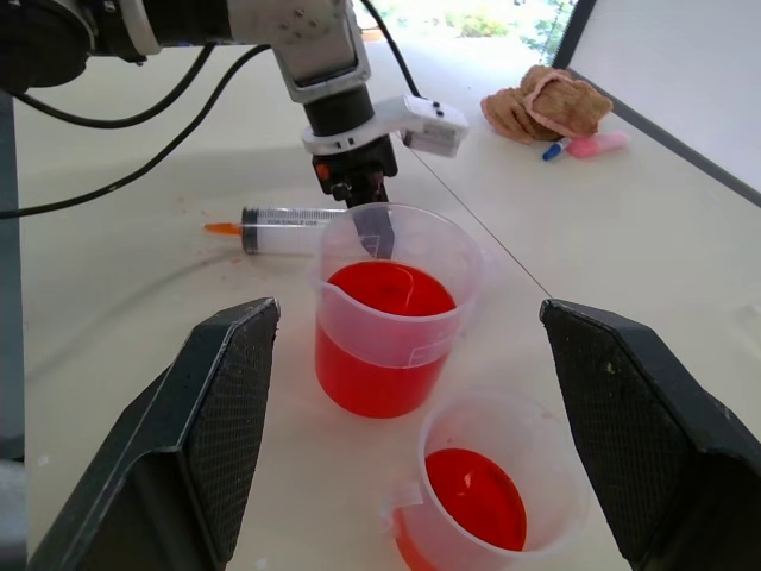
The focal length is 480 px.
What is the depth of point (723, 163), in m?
0.648
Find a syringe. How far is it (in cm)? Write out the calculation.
Pixel: (268, 231)
Edge pixels: (274, 207), (274, 253)
Size in the image = 253 - 207 = 46 px
Real size ≈ 3.9 cm
Depth = focal length * real size / size in the image = 480 * 3.9 / 46 = 40.7 cm
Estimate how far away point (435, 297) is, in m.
0.281
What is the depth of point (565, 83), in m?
0.564
